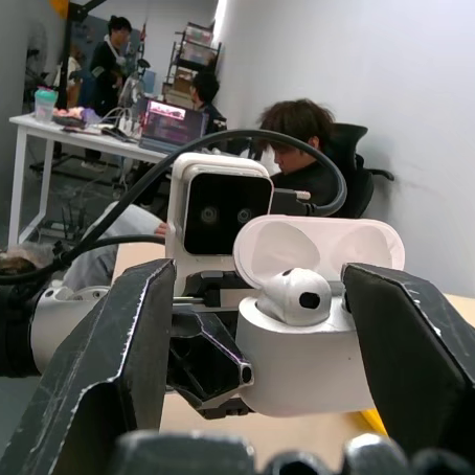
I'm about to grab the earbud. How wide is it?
2.3 cm.

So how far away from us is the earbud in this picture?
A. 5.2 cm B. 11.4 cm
B.

